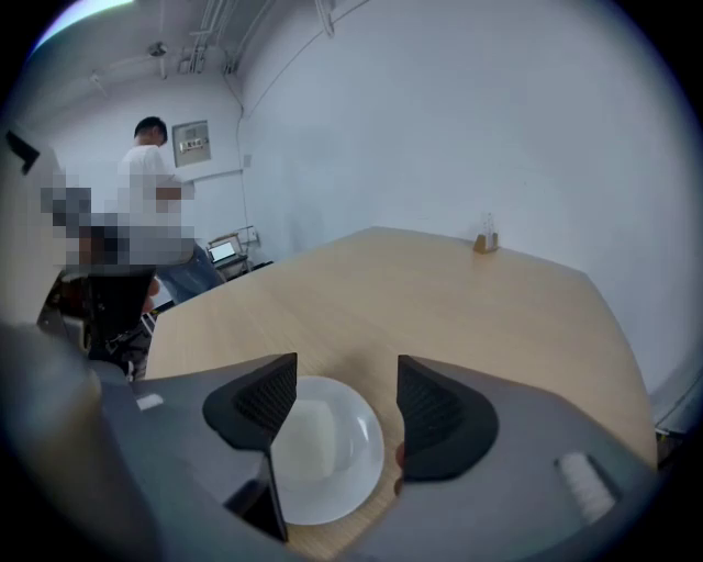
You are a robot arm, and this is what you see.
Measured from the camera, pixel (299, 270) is 0.48 metres away.
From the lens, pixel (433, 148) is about 0.51 metres away.
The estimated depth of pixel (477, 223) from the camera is 0.53 metres.
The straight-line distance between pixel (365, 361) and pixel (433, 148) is 0.75 metres.
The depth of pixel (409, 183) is 0.64 metres.
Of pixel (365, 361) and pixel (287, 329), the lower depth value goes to pixel (365, 361).
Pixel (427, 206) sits 0.64 metres from the camera.
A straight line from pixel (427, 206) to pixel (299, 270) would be 0.57 metres long.
